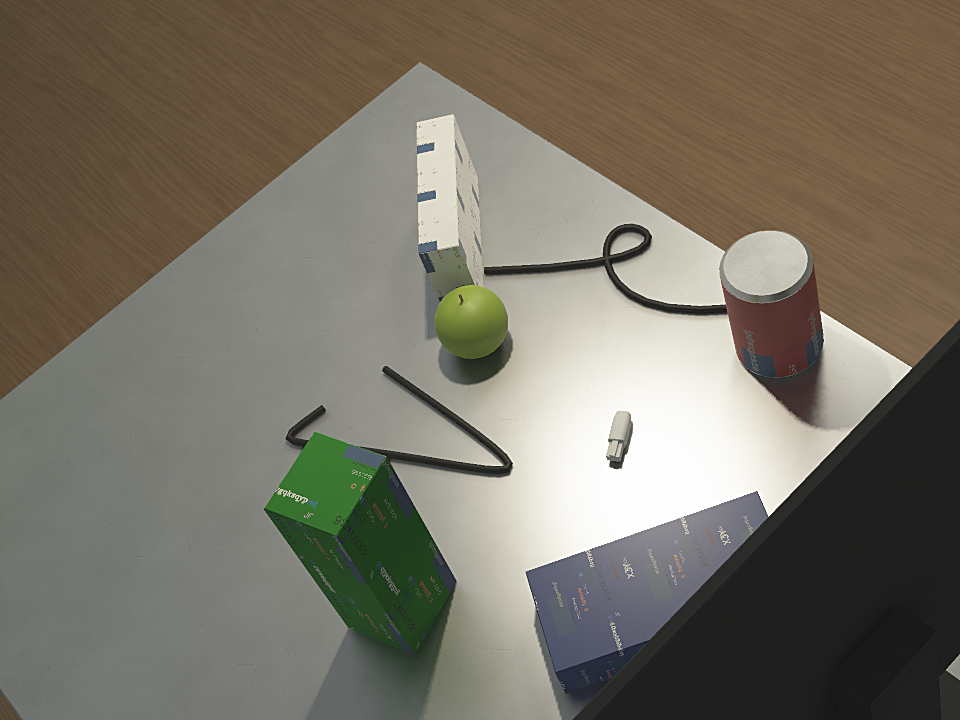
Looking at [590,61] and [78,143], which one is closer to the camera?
[590,61]

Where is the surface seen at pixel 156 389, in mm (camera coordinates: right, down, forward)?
(-307, 28, 1451)

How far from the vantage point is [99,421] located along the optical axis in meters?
1.45

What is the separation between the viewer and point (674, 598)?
113.9cm

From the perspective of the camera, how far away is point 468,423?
1.33m

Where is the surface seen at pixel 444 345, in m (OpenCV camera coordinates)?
(-0.031, -0.013, 1.352)

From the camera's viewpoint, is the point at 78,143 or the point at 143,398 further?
the point at 78,143

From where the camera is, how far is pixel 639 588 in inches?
45.33

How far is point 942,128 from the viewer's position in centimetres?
223.3

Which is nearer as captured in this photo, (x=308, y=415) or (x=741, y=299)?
(x=741, y=299)

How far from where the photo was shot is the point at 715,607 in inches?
26.54

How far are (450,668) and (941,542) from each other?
1.561 ft

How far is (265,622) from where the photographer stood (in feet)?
4.15

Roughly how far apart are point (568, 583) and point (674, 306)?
296 mm

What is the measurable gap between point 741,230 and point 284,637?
118.1 cm

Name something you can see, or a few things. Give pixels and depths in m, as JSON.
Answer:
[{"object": "plug", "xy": [618, 435], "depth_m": 1.267}]

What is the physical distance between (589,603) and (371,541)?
176 millimetres

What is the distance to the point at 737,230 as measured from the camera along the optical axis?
2.22 metres
